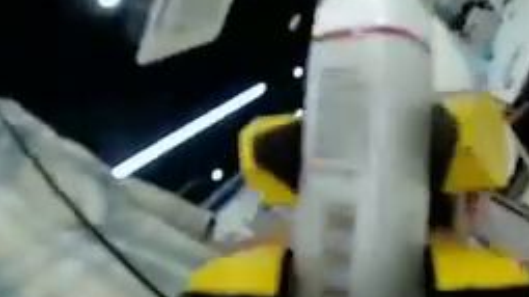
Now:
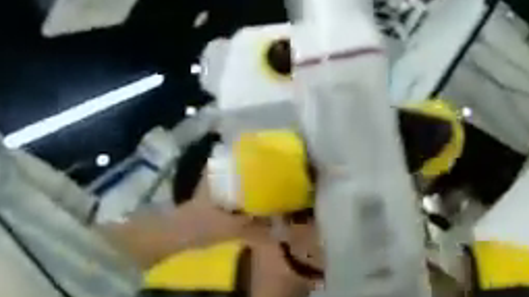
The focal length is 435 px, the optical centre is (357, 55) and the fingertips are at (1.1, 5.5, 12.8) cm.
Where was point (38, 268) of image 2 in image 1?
[153, 293]
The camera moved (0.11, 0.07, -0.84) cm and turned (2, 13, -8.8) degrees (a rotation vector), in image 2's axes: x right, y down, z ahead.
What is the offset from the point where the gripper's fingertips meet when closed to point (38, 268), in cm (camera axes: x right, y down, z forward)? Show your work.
Match in image 1: (153, 293)
Lens distortion: too large to triangulate
Depth by eye ≈ 16.5 cm
Right of the camera ≈ -17.2 cm
Down from the camera ≈ 11.5 cm
Offset = (right, down, depth) - fingertips = (-17.2, 11.5, 16.5) - (1.1, 5.5, 12.8) = (-18.3, 6.0, 3.7) cm
If I closed now, would that point be between the fingertips? no
